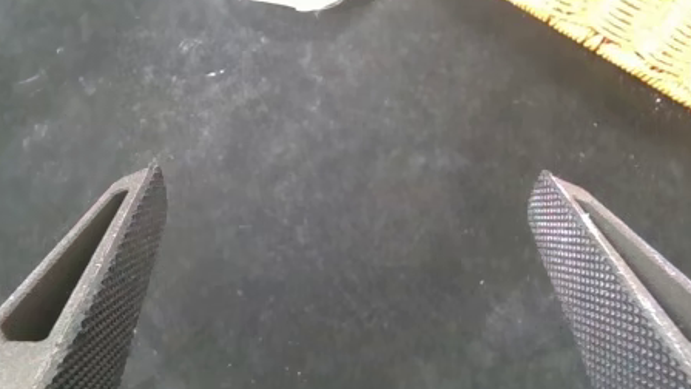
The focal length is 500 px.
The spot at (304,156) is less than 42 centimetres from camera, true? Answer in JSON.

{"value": true}

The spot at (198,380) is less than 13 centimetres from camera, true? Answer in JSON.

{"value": false}

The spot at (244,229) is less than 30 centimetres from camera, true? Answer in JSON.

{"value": true}

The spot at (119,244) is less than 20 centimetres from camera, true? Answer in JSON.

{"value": true}

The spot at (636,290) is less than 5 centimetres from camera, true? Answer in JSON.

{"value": false}

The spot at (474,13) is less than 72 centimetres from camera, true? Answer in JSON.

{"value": true}

